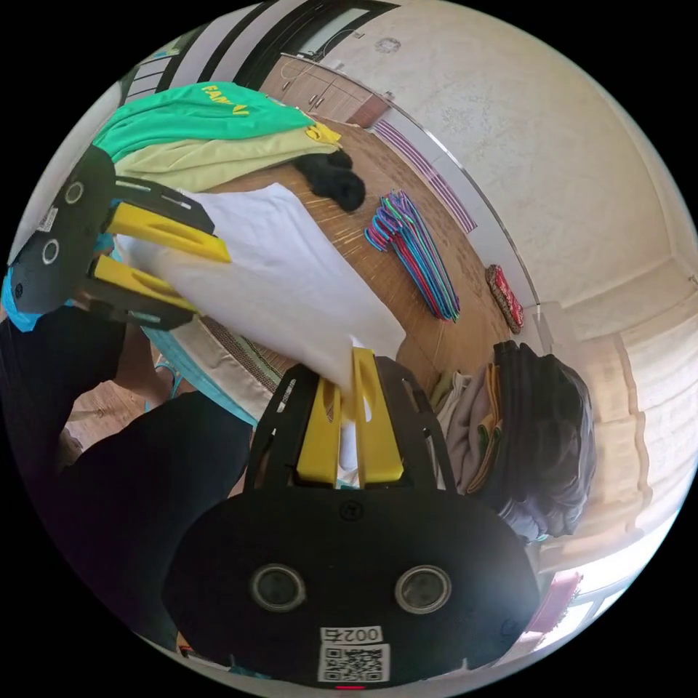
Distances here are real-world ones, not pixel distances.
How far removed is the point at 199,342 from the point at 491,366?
513 mm

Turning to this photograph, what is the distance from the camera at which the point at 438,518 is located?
4.1 centimetres

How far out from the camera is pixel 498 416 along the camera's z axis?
291mm

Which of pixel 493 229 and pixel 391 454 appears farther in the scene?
pixel 493 229

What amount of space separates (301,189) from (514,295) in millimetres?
2330

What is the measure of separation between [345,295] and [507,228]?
210.0cm

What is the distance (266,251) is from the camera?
0.28 meters

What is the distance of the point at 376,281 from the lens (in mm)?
468

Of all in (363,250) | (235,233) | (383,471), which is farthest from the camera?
(363,250)

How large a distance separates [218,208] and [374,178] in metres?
0.80

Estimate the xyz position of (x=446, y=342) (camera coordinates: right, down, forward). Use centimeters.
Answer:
(30.9, -4.0, 62.0)

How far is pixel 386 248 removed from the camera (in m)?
0.55

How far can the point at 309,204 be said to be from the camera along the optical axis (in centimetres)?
39.9

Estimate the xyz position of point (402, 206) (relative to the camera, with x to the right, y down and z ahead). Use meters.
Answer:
(0.166, -0.474, 0.544)

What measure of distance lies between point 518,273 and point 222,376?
2.48 meters

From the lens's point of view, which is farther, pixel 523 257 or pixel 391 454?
pixel 523 257

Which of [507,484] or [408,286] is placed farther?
[408,286]

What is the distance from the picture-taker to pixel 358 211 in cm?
52.0

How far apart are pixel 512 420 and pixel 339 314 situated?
13.16 inches

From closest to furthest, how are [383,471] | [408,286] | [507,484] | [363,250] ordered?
1. [383,471]
2. [507,484]
3. [363,250]
4. [408,286]

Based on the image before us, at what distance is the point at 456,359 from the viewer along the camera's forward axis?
639 millimetres

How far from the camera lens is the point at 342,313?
1.145 ft

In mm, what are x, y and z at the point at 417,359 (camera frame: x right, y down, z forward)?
(165, 13, 487)
